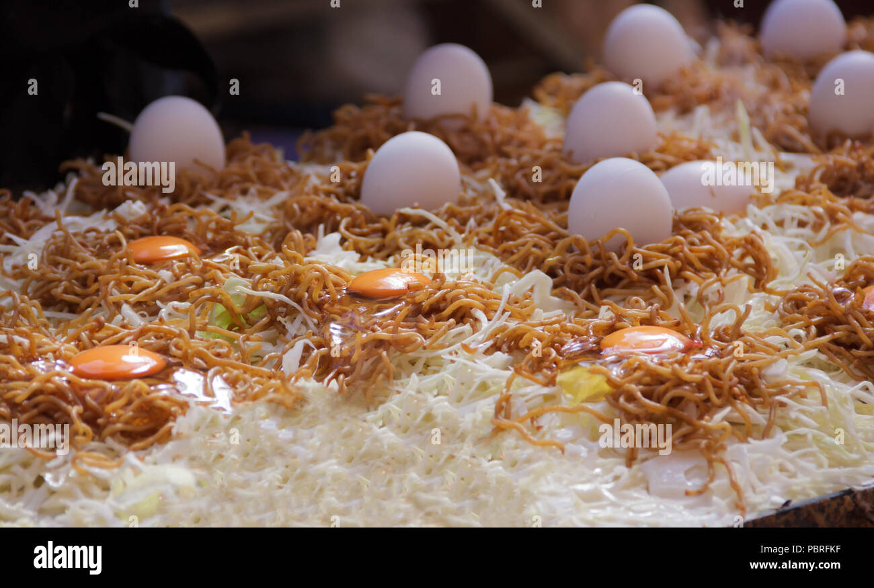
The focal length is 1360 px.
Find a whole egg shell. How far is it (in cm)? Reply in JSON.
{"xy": [411, 174], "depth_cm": 66.5}
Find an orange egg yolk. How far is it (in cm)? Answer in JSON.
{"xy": [116, 363], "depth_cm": 51.9}
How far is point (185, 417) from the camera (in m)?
0.505
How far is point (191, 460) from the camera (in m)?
0.495
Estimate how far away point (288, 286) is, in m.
0.573
